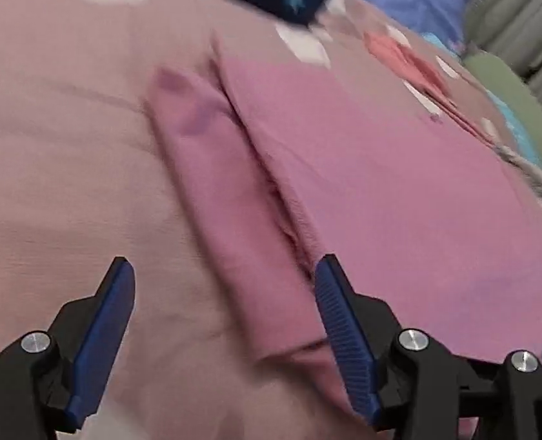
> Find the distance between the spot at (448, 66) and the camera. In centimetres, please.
The depth is 86.7 centimetres.
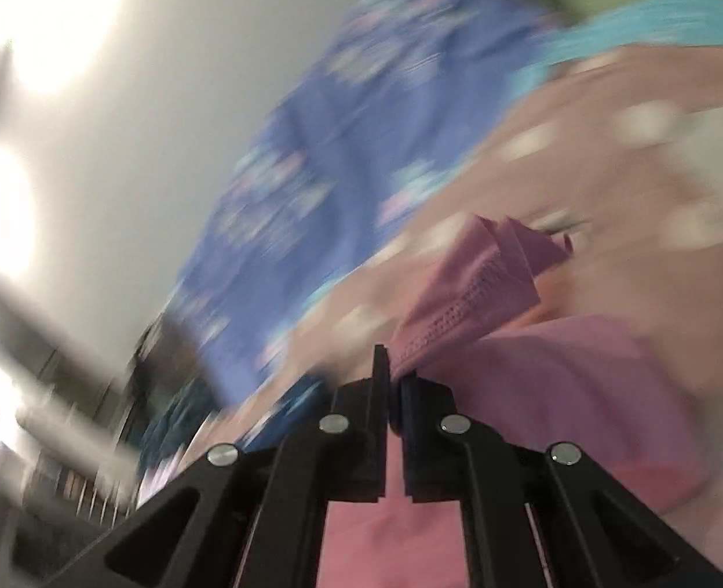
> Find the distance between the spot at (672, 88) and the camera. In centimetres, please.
The depth is 24.5 centimetres.
